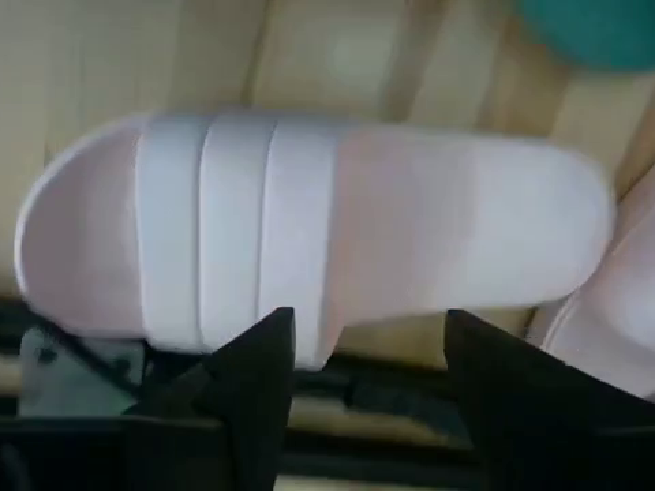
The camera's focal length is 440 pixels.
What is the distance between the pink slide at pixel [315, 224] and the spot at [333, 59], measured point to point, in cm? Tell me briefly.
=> approx 7.9cm
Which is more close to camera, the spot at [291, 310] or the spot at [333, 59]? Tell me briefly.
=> The spot at [291, 310], by the look of it.
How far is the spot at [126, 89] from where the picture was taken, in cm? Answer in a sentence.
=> It's 17.8cm away.
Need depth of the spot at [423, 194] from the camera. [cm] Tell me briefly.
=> 17.9cm or so.
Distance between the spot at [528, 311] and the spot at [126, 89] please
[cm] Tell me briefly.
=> Somewhere around 22.4cm.
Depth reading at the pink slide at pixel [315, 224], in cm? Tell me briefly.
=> 14.7cm.
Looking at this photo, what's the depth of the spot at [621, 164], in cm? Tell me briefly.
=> Looks like 21.6cm.
